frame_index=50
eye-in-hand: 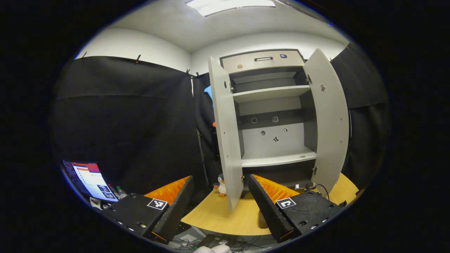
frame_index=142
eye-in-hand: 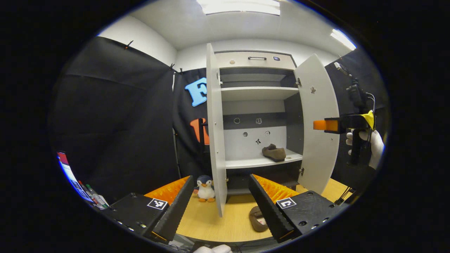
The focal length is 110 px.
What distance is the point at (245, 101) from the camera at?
about 0.795 m
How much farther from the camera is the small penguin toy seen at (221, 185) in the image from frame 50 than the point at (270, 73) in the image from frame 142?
0.131 m
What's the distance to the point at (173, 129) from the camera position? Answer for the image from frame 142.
about 1.056 m
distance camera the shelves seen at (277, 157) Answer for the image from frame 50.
about 0.613 m
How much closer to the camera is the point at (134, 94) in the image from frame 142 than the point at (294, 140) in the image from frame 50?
0.156 m
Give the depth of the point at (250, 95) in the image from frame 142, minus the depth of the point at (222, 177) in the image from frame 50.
-0.106 m
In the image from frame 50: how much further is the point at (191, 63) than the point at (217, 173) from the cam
about 0.310 m
